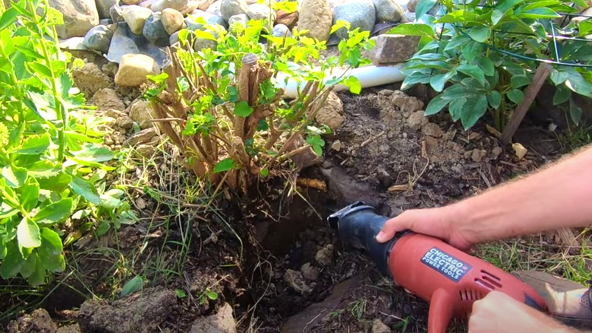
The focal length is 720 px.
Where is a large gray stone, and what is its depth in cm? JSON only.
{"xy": [133, 46], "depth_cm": 217.1}
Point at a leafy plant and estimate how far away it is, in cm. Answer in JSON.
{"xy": [247, 96], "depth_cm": 155.3}
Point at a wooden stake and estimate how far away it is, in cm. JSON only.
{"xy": [526, 102], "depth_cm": 181.6}
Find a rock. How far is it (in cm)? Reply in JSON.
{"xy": [392, 49], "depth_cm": 197.1}
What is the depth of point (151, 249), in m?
1.68
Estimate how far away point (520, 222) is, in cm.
145.0
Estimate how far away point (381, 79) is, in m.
2.00
